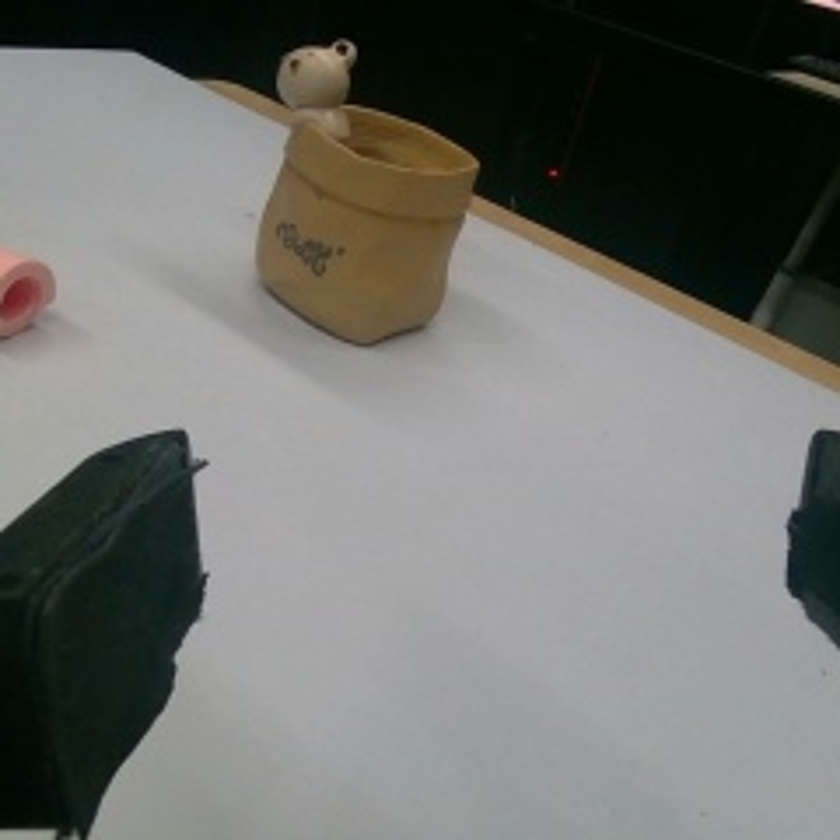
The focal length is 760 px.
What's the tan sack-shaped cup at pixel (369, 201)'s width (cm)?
7.6 cm.

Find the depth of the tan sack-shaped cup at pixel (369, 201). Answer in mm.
284 mm.

